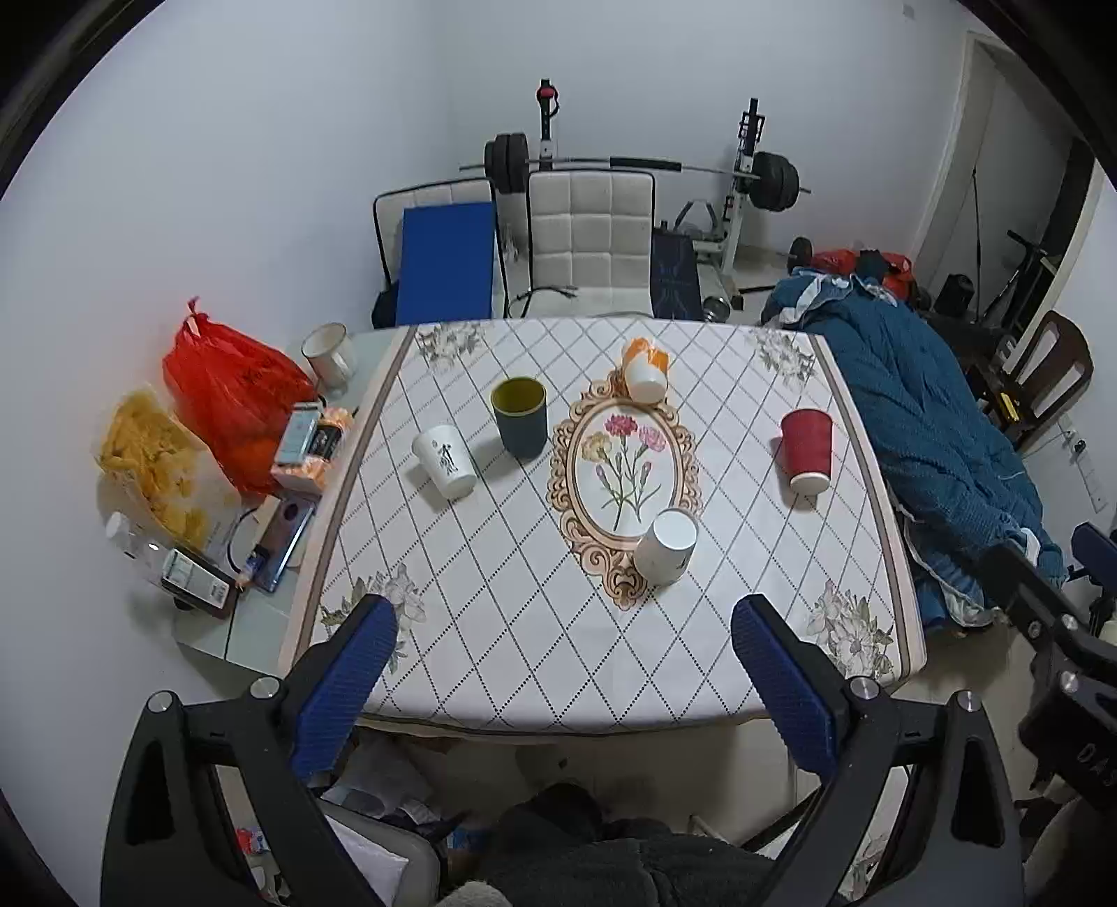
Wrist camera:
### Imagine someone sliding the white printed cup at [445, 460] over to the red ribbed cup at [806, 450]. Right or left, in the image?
right

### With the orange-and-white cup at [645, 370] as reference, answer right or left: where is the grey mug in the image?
left

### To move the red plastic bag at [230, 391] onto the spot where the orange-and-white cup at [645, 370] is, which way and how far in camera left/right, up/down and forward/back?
641 mm right, 26 mm up, 107 mm forward

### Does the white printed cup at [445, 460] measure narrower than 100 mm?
yes

